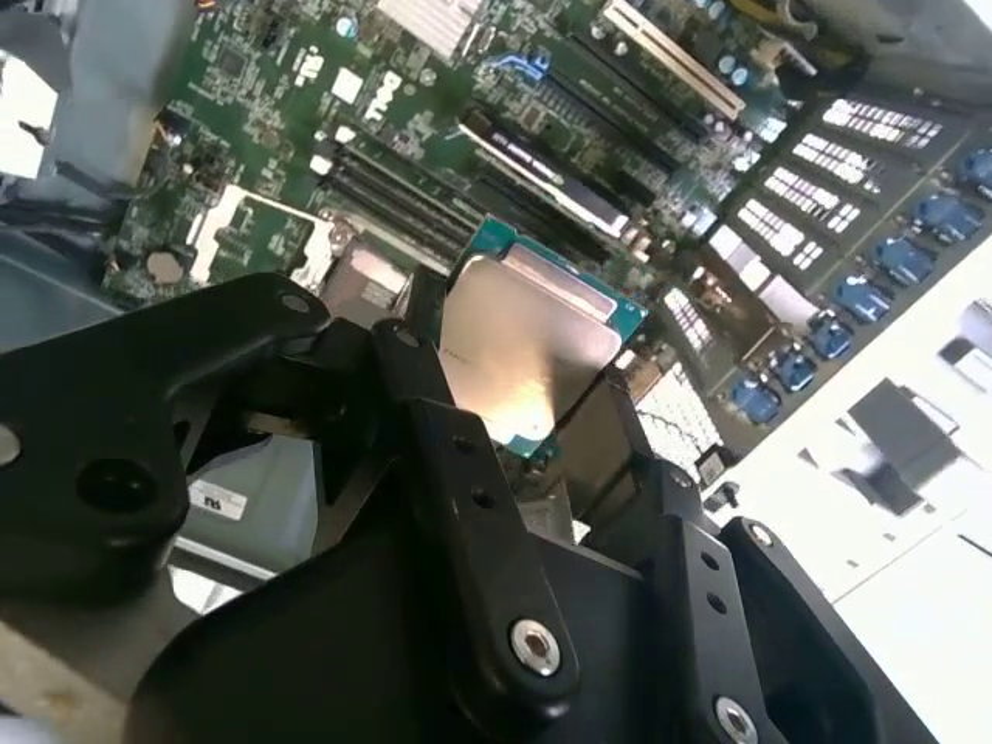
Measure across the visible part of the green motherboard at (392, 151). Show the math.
True span ≈ 33.1 cm
Endpoints: (151, 151), (759, 153)
Span in the image = √((759 − 151)² + (153 − 151)²) = 608 px
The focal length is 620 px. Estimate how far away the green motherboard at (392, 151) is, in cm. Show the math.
Distance from the camera = focal length × true span / span in the image = 620 × 33.1 / 608 = 33.8 cm
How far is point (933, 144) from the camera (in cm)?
23.9
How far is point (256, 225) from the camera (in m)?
0.352
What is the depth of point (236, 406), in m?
0.097
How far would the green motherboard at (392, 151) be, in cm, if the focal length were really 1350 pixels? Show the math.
Distance from the camera = focal length × true span / span in the image = 1350 × 33.1 / 608 = 73.5 cm
